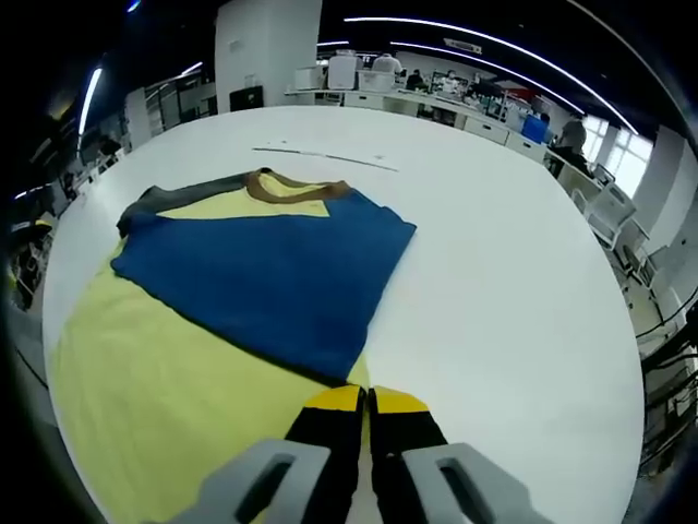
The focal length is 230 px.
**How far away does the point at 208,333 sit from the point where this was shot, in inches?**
5.1 in.

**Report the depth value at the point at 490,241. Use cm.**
21.7 cm.

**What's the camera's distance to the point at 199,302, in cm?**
13.9 cm.

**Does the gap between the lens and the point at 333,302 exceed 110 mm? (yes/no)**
Yes.

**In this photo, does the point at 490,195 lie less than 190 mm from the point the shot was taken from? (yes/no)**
No.

